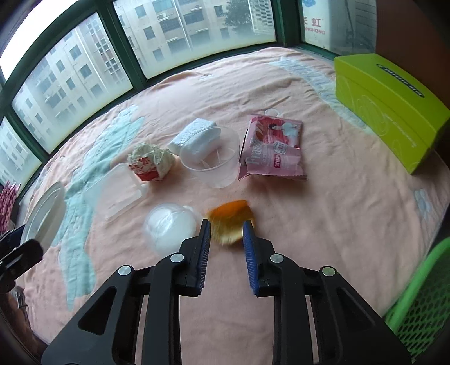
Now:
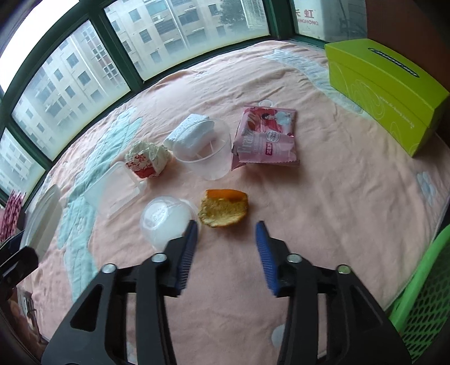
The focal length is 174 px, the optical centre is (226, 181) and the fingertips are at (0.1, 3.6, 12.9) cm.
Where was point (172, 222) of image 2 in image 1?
[178, 229]
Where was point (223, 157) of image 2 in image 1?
[230, 166]
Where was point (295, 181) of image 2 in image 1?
[300, 194]
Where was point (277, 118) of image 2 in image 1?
[284, 129]
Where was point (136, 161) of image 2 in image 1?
[140, 164]
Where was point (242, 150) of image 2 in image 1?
[250, 161]
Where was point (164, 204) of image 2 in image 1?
[169, 210]
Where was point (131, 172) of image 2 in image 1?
[133, 174]
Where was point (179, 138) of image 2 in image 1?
[186, 144]
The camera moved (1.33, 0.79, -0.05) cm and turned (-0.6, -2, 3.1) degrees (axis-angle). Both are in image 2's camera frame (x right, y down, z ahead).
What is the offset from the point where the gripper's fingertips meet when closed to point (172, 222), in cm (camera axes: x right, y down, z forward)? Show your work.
Same point in image 1: (178, 229)
Lens distortion: small
Corrected for the turn = (178, 229) rotated by (0.6, 2, -3.1) degrees = (187, 229)
Shift in x = 187 - 172 = 15 px
Pixels from centre = 187 - 226 = -39 px
Depth = (focal length × move right - pixels from centre × move ahead) / shift = (174 × 1.33 - (-39) × (-0.05)) / 15 = (231.42 - 1.95) / 15 = 229.47 / 15 = 15.3 cm
Right of the camera ≈ -5.0 cm
Down from the camera ≈ 3.8 cm
Offset = (right, down, depth) - fingertips = (-5.0, 3.8, 15.3) - (0.1, 3.6, 12.9) = (-5.1, 0.2, 2.4) cm
Between the fingers? no
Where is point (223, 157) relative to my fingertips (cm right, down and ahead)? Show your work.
Same point in image 1: (230, 166)
Lens distortion: small
Corrected for the turn = (230, 166) rotated by (0.6, 2, -3.1) degrees = (235, 164)
Shift in x = 235 - 223 = 12 px
Pixels from centre = 235 - 226 = 9 px
Depth = (focal length × move right - pixels from centre × move ahead) / shift = (174 × 1.33 - 9 × (-0.05)) / 12 = (231.42 - (-0.45)) / 12 = 231.87 / 12 = 19.3 cm
Right of the camera = (x - centre x) × depth / focal length = (223 - 226) × 19.3 / 174 = -0.3 cm
Down from the camera = (y - centre y) × depth / focal length = (157 - 181) × 19.3 / 174 = -2.7 cm
Offset = (right, down, depth) - fingertips = (-0.3, -2.7, 19.3) - (0.1, 3.6, 12.9) = (-0.4, -6.3, 6.4) cm
Between the fingers? no
